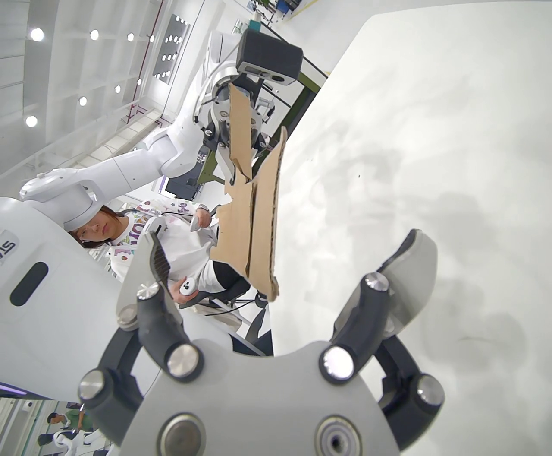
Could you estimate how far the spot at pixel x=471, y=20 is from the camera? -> About 9.3in.
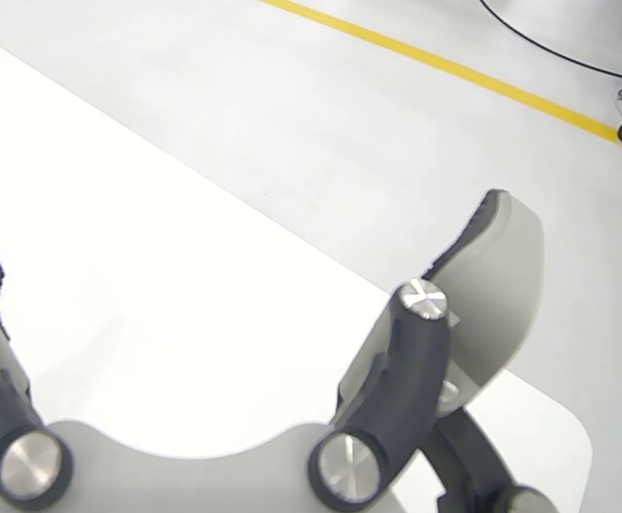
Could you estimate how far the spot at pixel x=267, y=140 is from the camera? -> About 52.3in.
